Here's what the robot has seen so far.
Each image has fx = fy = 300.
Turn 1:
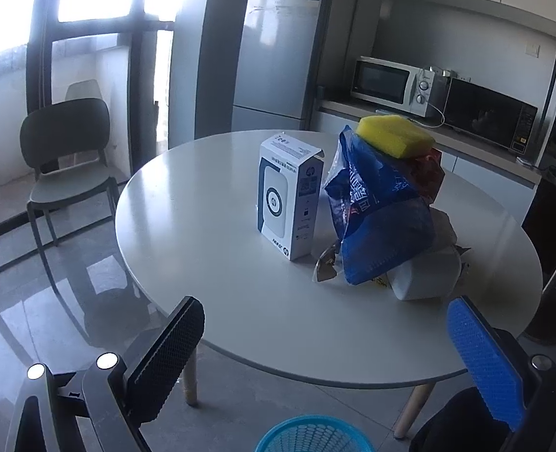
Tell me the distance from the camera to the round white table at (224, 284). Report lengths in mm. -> ~300 mm.
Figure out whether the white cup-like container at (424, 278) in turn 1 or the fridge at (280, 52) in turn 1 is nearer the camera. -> The white cup-like container.
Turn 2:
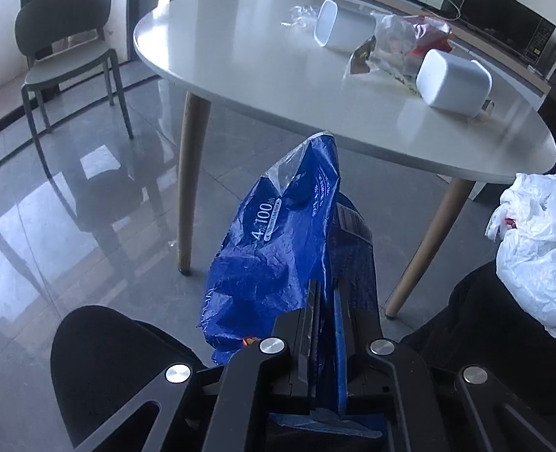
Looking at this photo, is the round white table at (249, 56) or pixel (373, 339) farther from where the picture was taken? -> The round white table at (249, 56).
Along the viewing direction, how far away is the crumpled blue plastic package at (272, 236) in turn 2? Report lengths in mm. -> ~133 mm.
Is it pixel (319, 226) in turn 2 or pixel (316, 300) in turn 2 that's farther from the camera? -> Pixel (319, 226) in turn 2.
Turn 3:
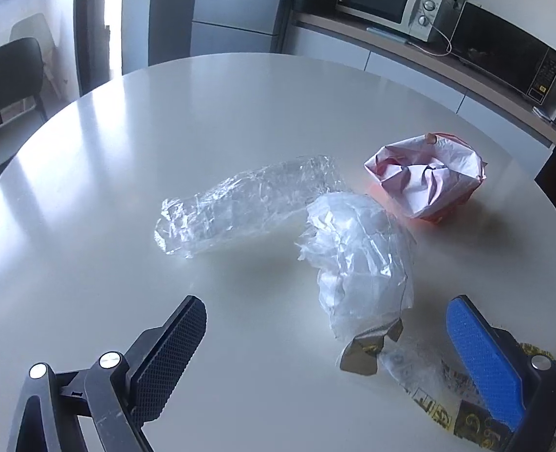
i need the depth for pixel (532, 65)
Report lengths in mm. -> ~678 mm.
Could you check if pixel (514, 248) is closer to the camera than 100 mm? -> No.
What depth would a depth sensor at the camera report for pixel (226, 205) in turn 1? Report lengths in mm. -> ~439 mm.
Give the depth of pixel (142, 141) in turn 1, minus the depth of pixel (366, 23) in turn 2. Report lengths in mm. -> 1742 mm.
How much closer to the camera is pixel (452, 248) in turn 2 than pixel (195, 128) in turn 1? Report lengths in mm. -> 717 mm.
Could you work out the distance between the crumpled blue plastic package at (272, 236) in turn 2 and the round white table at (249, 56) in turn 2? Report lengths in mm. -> ~206 mm.
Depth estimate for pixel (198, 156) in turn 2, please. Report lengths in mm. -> ~547 mm.
